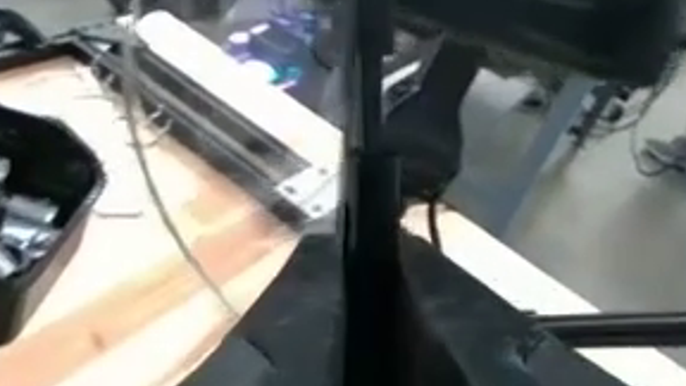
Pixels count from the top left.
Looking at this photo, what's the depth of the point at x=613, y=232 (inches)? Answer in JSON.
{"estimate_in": 101.1}
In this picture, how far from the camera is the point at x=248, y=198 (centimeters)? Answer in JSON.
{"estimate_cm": 71.3}
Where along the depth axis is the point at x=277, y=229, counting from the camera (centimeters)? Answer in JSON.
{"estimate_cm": 69.4}
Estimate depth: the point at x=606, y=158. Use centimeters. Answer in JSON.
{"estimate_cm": 296.8}
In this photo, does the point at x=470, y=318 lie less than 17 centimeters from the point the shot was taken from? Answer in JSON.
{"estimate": true}
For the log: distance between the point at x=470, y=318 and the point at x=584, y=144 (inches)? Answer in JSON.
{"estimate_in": 120.8}
